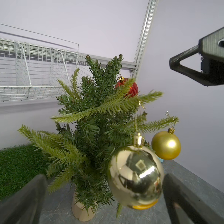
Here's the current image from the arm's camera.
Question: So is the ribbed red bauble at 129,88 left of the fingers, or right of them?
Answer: right

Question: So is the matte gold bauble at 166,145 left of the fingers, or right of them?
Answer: right

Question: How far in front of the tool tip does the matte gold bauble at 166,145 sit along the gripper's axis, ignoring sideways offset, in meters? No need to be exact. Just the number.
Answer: 0.14

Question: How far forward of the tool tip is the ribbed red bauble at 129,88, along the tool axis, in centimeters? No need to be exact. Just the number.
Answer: 12

